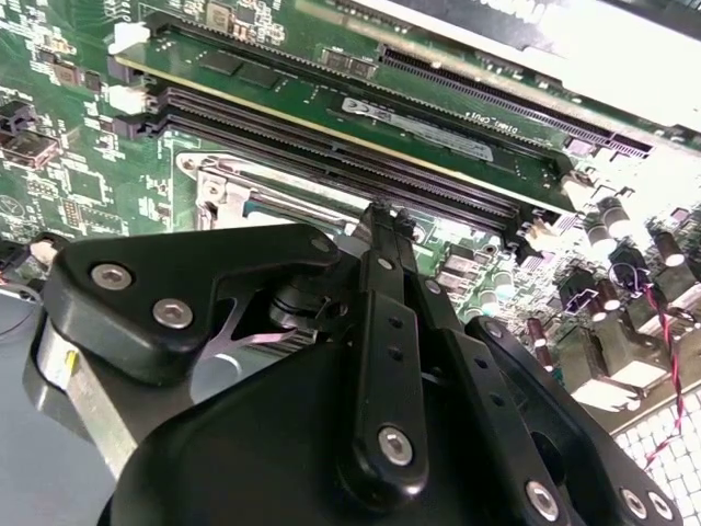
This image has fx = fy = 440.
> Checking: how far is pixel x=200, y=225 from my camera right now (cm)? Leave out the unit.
18.8
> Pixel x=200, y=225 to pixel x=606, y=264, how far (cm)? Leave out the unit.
17.0
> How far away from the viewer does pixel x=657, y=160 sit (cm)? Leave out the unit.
14.3
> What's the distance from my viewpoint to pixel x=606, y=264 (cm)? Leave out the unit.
17.5
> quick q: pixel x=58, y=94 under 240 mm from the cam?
yes
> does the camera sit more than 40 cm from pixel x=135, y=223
no
